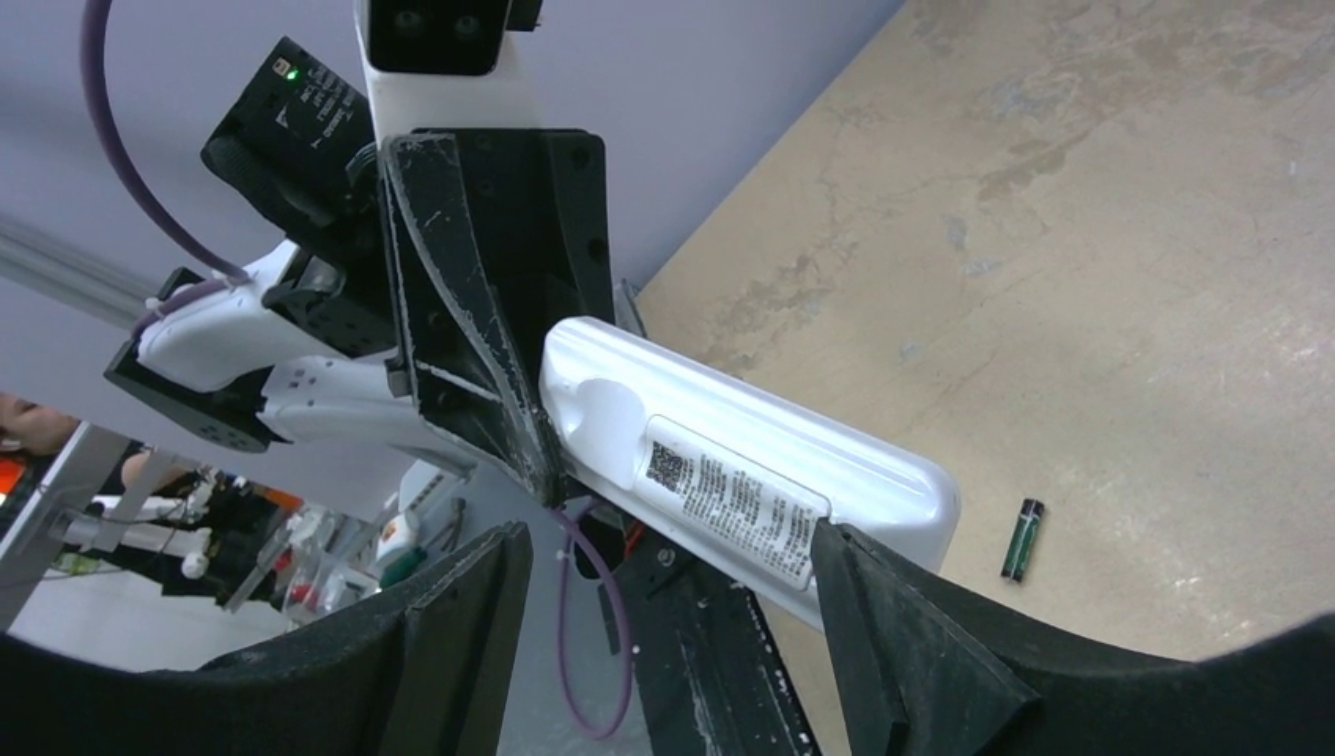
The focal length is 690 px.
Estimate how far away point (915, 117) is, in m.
0.565
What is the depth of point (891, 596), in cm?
9.0
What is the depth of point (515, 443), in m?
0.209
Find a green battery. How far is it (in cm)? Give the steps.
Position in the image: (1031, 512)
Endpoints: (1010, 579), (1035, 499)
Size in pixels = √((1035 − 1010)² + (579 − 499)²) = 84 px
Physical size ≈ 4.3 cm
Distance = focal length × physical size / size in pixels = 690 × 4.3 / 84 = 35.3 cm
